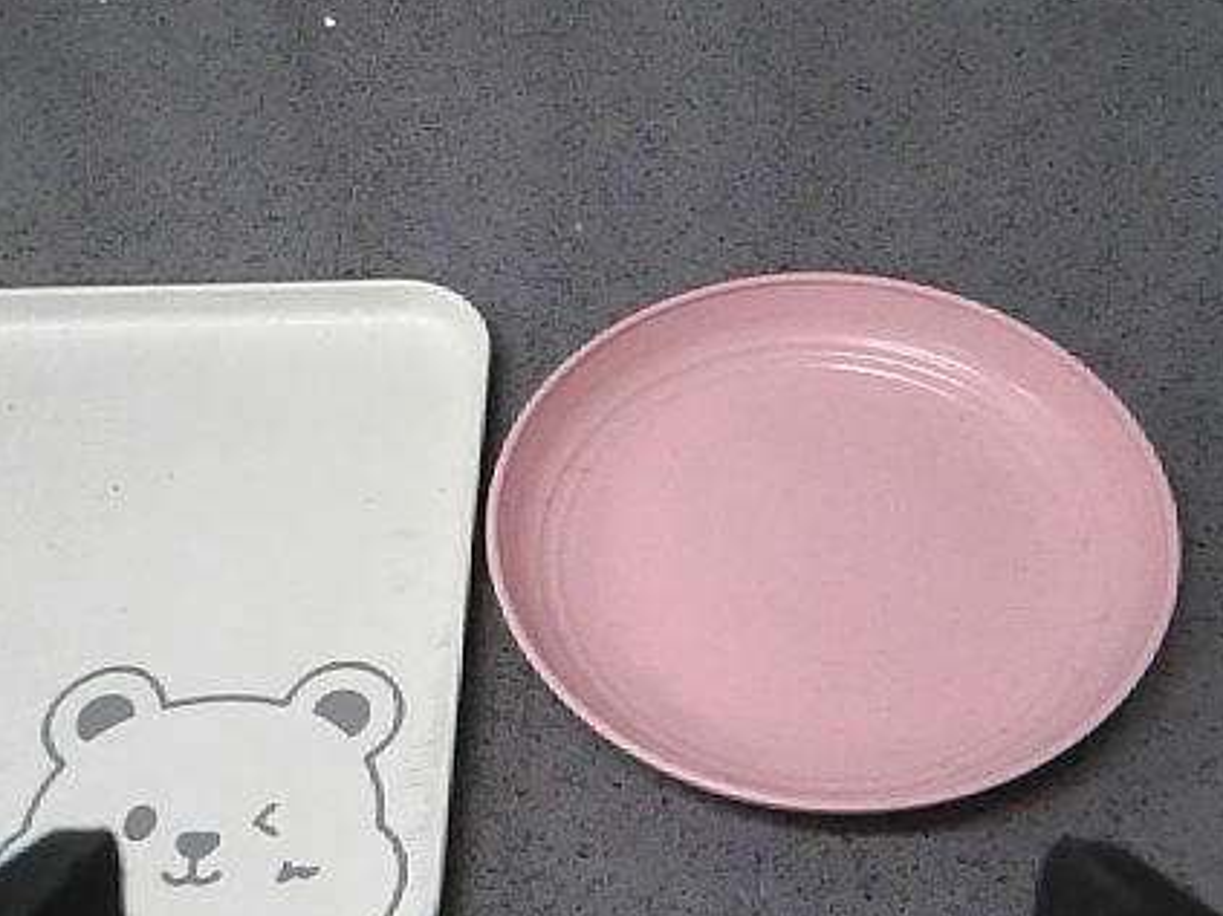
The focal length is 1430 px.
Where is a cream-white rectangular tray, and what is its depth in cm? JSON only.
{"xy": [27, 562], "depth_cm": 45.9}
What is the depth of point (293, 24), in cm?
64.5
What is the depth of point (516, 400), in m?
0.49
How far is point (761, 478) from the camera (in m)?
0.46
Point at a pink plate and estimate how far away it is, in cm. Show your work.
Location: (837, 538)
Endpoints: (490, 543), (1178, 543)
Size in the image = 1178 - 490 = 688 px
True size ≈ 19.6 cm
Depth = focal length · true size / size in the image = 1430 · 19.6 / 688 = 40.7 cm
